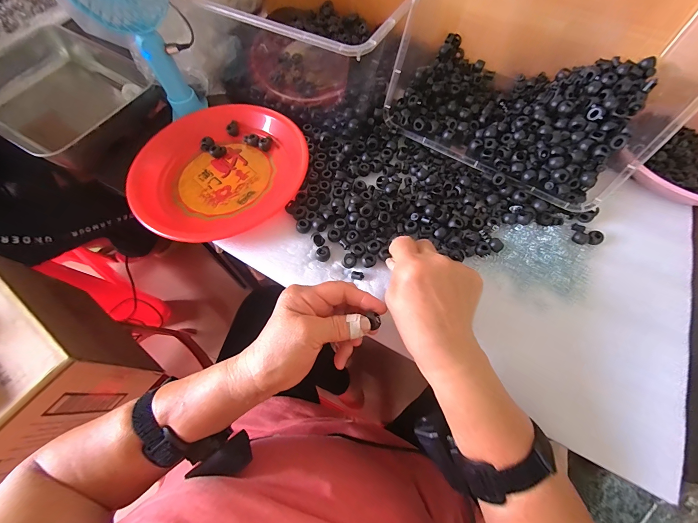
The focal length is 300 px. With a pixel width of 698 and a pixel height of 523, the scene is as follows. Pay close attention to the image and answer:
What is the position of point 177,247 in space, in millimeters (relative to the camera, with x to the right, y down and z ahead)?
(-657, -55, 1142)

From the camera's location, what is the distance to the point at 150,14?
14.41 inches

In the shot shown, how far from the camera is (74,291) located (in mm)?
563

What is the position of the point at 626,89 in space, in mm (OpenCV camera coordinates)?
(328, -204, 352)

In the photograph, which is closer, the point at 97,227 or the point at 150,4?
the point at 150,4

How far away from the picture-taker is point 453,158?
16.21 inches

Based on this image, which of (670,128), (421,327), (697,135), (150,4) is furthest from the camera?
(697,135)

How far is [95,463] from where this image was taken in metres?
0.255

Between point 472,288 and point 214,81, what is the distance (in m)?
0.508

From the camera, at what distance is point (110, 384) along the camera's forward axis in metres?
0.472

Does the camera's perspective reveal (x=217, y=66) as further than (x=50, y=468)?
Yes

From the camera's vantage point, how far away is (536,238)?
0.359 meters

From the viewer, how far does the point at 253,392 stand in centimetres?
25.8

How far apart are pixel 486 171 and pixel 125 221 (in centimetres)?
81.7

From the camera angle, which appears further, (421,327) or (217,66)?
(217,66)

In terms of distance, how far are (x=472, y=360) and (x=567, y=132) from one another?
0.313m

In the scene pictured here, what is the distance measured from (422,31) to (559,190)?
11.63 inches

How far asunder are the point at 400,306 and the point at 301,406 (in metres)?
0.308

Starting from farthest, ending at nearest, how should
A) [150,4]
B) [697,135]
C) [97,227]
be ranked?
[97,227]
[697,135]
[150,4]

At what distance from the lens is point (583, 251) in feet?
1.176

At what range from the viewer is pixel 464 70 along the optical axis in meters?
0.438

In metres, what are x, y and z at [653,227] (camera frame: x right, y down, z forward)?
(0.381, -0.043, 0.374)

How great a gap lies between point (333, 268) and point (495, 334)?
19.6 cm
